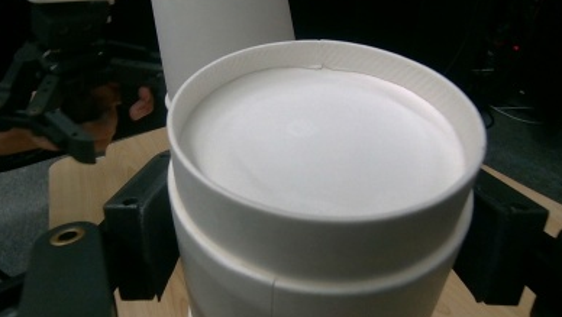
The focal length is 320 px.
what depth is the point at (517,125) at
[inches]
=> 67.1 inches
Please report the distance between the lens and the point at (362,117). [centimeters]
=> 7.6 centimeters
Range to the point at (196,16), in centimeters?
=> 14.2 centimeters
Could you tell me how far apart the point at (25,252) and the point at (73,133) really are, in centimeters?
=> 133.3 centimeters
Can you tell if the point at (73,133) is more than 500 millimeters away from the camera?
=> Nope
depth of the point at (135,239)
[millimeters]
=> 69 millimeters
